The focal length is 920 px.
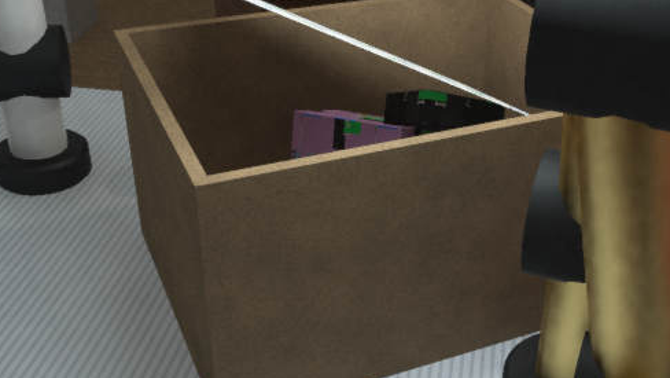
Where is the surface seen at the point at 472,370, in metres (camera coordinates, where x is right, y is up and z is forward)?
(0.119, -0.156, 0.786)

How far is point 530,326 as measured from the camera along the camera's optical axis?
820 millimetres

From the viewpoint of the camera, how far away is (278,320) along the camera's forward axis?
70.7 cm

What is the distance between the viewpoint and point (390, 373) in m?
0.78

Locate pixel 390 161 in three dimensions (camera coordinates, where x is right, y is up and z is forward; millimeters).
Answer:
(41, 20, 674)

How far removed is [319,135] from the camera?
0.88 metres

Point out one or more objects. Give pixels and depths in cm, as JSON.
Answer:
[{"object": "box", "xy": [438, 110], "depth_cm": 77.8}]

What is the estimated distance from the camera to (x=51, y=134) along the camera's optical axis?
103.5 cm

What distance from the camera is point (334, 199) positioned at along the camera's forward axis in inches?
26.45

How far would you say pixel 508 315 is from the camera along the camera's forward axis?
2.632 ft

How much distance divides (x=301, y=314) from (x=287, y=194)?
0.357 feet

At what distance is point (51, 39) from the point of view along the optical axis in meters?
0.98
